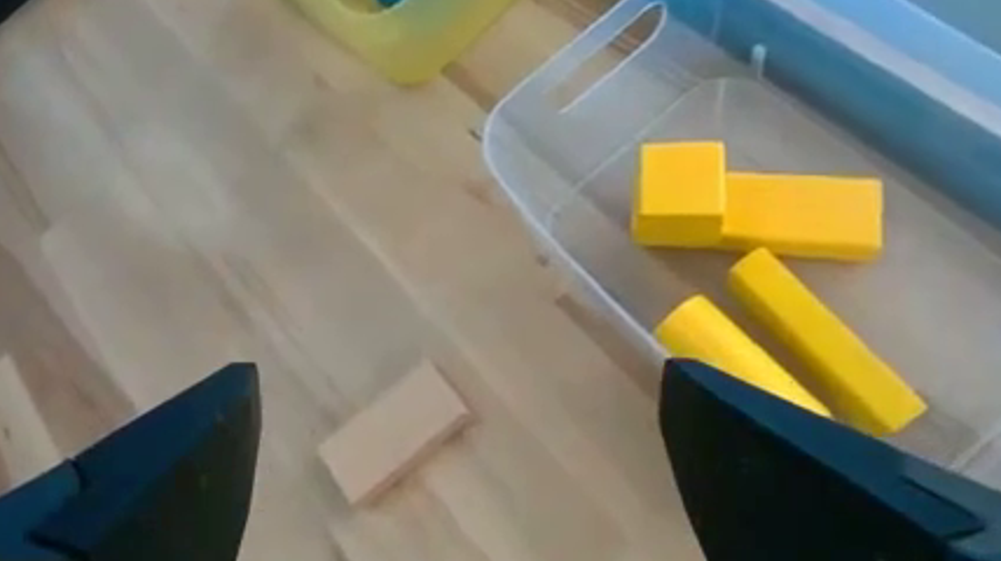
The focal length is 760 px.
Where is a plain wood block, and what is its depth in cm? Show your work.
Location: (394, 431)
Opposite edges: (334, 482), (454, 388)
Span in pixels = √((454 - 334)² + (482 - 388)²) = 152 px
Physical span ≈ 6.3 cm
Depth = focal length × physical span / span in pixels = 760 × 6.3 / 152 = 31.5 cm
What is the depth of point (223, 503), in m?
0.09
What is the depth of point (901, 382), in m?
0.25
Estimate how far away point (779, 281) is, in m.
0.28
